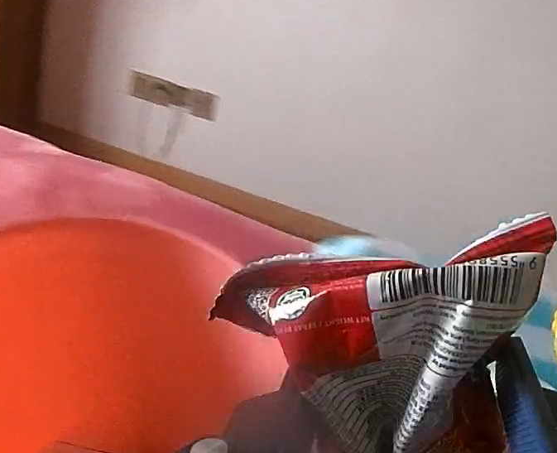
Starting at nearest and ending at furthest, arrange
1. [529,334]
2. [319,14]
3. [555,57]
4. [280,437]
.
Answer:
[280,437] → [529,334] → [555,57] → [319,14]

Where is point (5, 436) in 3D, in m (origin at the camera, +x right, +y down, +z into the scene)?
(-0.170, 0.118, 0.252)

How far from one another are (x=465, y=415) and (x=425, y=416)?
0.045ft

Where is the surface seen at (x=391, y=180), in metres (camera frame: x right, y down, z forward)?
(0.356, -0.147, 1.574)

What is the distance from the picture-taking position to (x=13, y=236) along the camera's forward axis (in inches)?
10.36

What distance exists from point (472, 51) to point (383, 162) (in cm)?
44.2

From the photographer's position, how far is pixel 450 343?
0.092 metres

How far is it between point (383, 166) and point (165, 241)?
1.353 meters

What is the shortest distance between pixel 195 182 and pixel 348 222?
56.5cm

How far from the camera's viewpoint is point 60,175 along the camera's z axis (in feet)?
2.473

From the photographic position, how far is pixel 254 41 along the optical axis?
60.53 inches

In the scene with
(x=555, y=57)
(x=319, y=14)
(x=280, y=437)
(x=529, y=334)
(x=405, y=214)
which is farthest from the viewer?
(x=405, y=214)

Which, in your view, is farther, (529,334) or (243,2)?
(243,2)

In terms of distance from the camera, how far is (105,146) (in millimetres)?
1892

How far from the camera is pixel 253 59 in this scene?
1.561m

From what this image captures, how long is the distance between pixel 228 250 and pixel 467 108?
1013 mm

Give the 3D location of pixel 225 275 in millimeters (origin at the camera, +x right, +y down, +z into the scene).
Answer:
(-28, 25, 265)

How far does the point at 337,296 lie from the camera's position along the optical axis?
3.69 inches

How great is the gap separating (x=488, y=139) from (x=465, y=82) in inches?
7.47

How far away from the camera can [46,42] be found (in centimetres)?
180.6

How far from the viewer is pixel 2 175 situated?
2.353 ft

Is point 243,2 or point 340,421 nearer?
point 340,421

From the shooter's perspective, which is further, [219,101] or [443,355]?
[219,101]
